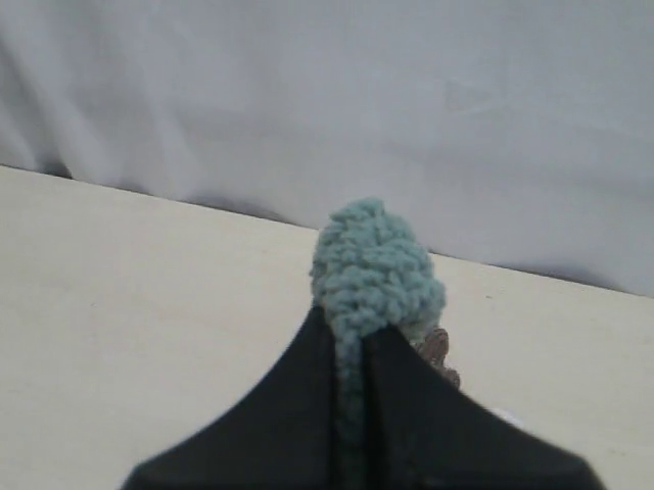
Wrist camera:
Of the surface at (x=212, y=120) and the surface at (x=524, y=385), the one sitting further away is the surface at (x=212, y=120).
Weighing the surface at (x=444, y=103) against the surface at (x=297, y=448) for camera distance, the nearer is the surface at (x=297, y=448).
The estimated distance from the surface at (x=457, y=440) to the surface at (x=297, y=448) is 0.019 meters.
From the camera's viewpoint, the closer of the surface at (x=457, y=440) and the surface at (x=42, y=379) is the surface at (x=457, y=440).
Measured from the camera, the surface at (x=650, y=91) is 0.366 meters away.
